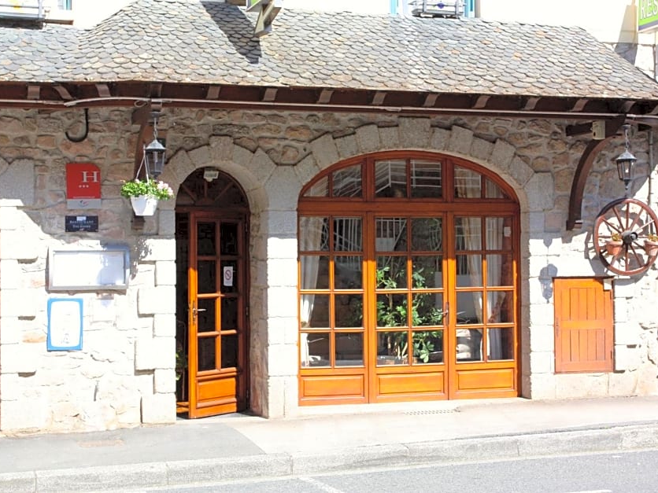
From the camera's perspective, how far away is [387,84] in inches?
367

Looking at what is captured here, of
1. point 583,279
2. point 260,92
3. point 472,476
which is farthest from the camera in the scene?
point 583,279

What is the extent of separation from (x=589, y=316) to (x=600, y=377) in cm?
68

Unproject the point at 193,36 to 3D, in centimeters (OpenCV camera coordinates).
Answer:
(-130, -200, 950)

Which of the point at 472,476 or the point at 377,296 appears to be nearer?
the point at 472,476

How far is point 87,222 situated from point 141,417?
1920mm

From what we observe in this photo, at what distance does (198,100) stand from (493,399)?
14.9 feet

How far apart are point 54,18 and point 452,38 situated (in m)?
4.08

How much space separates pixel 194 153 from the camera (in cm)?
954

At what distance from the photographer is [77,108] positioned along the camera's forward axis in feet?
30.2

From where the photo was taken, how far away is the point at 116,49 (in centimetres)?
898

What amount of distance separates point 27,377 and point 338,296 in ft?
10.5

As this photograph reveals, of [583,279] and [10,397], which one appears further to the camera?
[583,279]

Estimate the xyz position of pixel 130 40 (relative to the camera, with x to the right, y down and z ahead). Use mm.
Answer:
(-1829, -1898, 9156)

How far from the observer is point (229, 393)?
33.9 feet

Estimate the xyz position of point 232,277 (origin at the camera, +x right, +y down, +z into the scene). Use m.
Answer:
(-1.00, 0.32, 10.36)

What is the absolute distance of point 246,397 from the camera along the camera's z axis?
10469 millimetres

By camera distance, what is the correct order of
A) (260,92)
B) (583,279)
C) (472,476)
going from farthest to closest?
(583,279) → (260,92) → (472,476)

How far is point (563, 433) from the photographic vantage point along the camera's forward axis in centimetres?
885

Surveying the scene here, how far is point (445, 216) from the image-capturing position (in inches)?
418

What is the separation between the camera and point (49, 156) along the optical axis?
919 cm

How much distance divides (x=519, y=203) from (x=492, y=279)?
875mm

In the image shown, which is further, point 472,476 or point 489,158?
point 489,158
